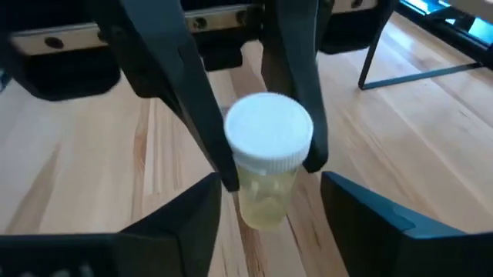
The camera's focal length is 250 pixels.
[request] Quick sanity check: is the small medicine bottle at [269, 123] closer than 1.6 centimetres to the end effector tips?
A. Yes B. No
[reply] B
